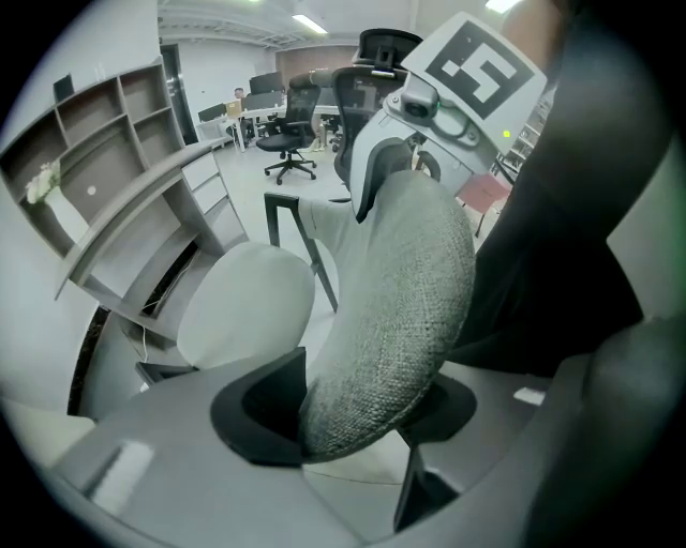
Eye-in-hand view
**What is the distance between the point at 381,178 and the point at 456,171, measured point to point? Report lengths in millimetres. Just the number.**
71

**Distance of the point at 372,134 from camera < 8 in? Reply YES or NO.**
YES.

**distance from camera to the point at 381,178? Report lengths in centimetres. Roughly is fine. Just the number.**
15

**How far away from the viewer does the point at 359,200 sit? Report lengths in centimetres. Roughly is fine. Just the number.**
16

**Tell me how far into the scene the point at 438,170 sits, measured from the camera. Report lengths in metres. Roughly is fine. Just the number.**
0.11

